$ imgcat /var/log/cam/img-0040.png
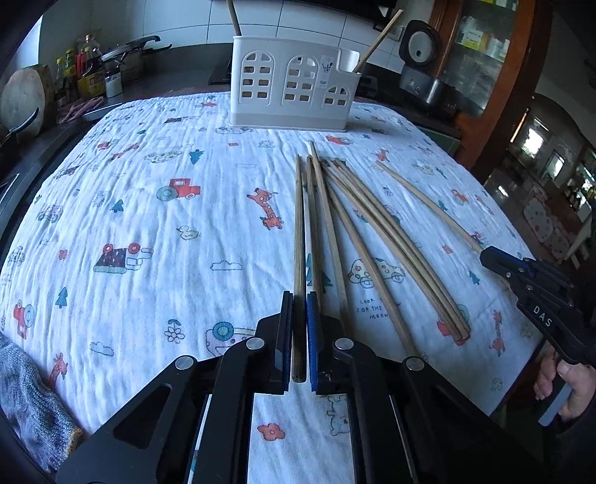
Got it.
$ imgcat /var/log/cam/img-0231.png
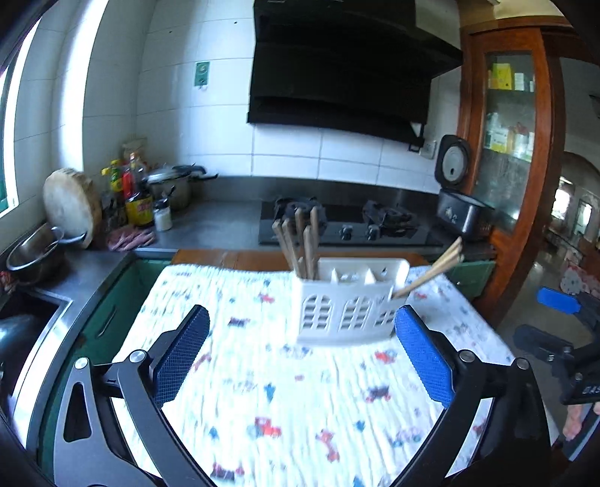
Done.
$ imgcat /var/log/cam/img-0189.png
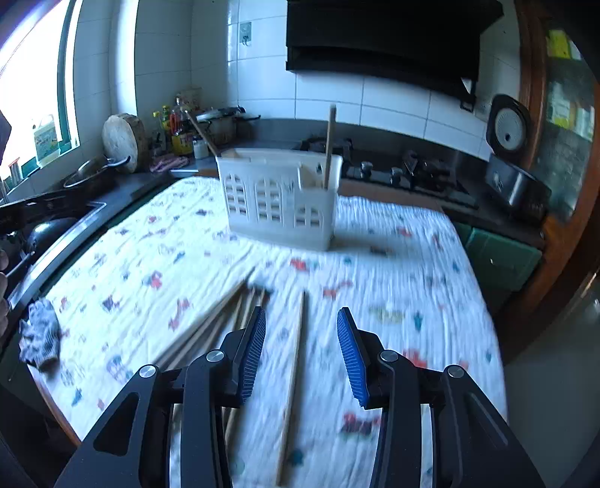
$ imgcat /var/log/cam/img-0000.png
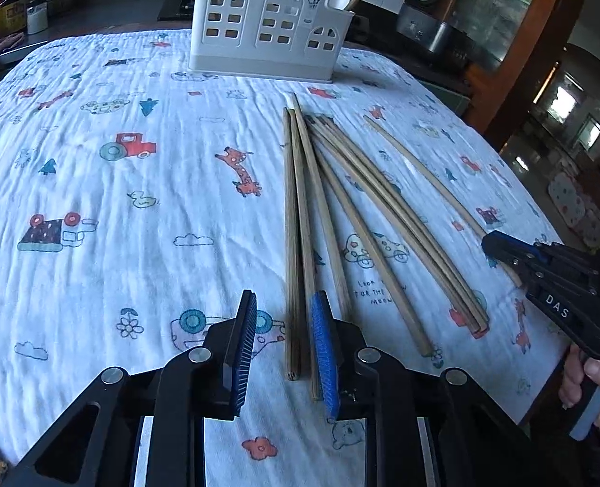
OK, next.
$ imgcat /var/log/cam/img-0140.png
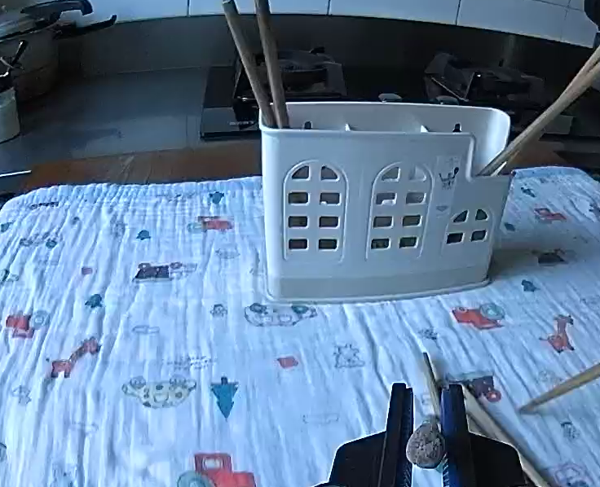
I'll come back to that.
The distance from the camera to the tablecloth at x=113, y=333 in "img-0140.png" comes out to thirty-six centimetres.
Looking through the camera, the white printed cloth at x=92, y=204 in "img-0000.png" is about fifteen centimetres away.
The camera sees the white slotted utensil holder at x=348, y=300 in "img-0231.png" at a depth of thirty-two centimetres.
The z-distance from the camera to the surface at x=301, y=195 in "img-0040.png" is twenty-two centimetres.
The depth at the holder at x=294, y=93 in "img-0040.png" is twenty-eight centimetres.
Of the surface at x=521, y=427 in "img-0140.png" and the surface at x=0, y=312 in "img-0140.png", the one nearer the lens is the surface at x=521, y=427 in "img-0140.png".
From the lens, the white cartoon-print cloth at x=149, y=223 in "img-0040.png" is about sixteen centimetres away.
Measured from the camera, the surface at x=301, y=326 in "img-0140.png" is thirty-seven centimetres away.
